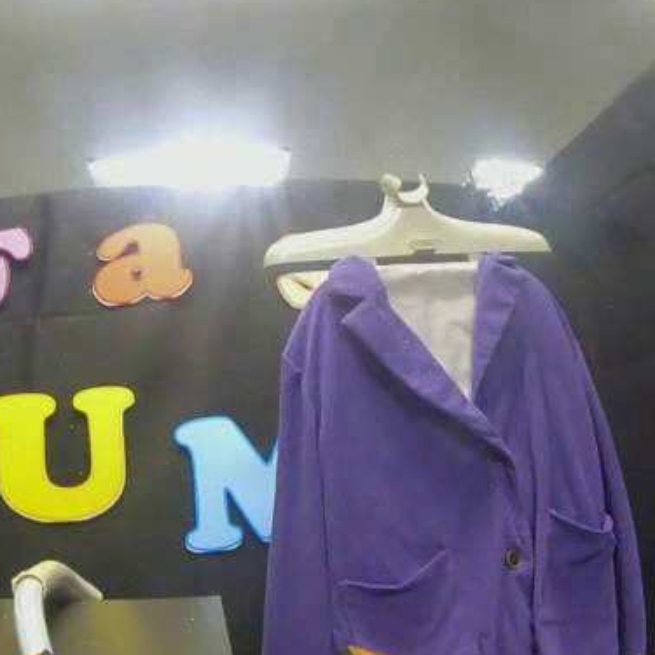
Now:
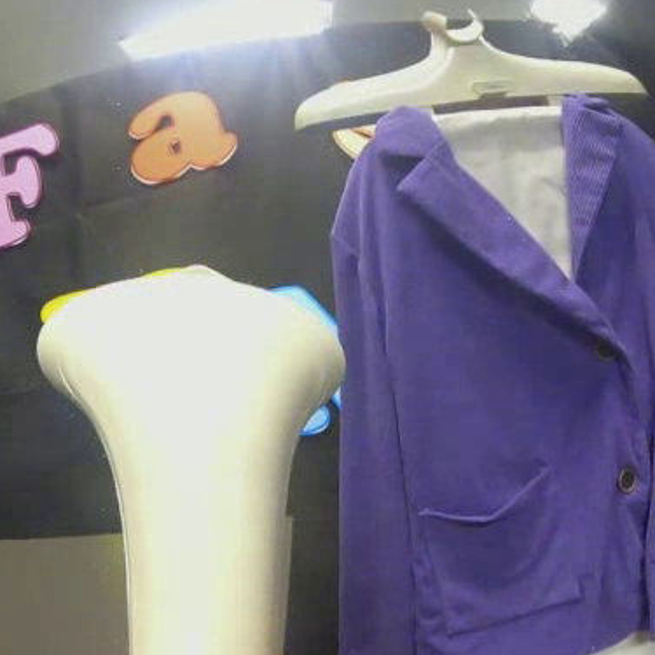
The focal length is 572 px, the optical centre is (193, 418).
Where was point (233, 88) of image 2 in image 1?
[196, 226]
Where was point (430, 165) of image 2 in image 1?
[369, 304]
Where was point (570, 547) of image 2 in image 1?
[466, 616]
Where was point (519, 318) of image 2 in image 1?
[427, 429]
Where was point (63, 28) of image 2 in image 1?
[60, 139]
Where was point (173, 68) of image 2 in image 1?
[146, 199]
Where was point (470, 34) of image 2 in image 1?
[417, 196]
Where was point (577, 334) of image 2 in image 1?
[473, 443]
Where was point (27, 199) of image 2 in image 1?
out of view
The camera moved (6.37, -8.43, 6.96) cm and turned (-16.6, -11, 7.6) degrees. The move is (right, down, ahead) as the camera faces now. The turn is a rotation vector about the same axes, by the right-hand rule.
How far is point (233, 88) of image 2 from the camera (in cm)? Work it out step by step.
In image 1: (196, 226)
Lens distortion: too large to triangulate
Depth by eye ≈ 103.0 cm
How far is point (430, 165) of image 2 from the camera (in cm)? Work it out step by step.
In image 1: (369, 304)
Lens distortion: too large to triangulate
Depth by eye ≈ 39.2 cm
